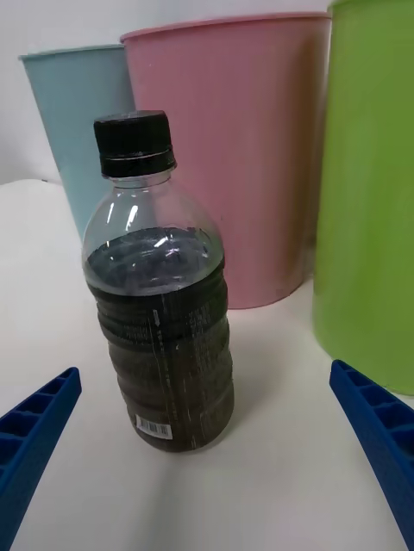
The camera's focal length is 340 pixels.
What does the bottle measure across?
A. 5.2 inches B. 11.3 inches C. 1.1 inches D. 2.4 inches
D. 2.4 inches
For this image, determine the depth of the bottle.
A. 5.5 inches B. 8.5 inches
A. 5.5 inches
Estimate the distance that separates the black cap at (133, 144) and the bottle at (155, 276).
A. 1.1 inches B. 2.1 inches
B. 2.1 inches
